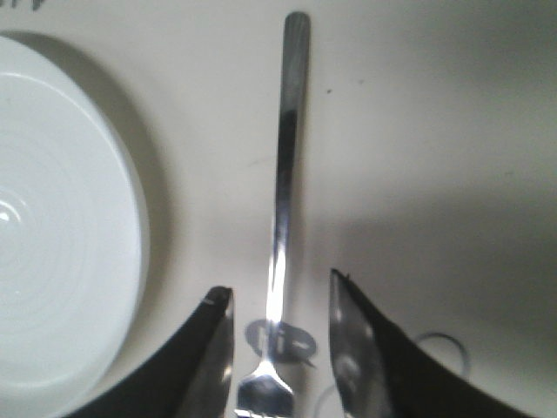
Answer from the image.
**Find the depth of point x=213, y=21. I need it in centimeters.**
I'd say 17.5 centimeters.

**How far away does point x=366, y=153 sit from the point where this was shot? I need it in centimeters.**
Around 16.5 centimeters.

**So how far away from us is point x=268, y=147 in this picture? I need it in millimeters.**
Depth: 175 millimeters.

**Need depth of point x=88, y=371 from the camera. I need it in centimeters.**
Looks like 20.4 centimeters.

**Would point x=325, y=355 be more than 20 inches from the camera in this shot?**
no

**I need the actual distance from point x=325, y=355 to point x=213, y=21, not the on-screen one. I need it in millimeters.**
It's about 143 millimeters.

